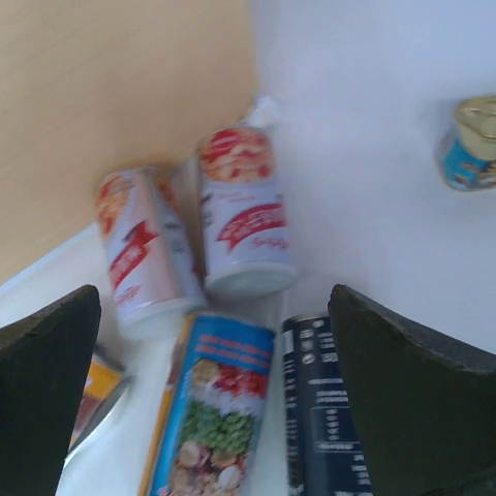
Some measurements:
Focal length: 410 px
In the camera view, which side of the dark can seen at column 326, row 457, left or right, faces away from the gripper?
right
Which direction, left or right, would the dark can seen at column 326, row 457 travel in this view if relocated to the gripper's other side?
left
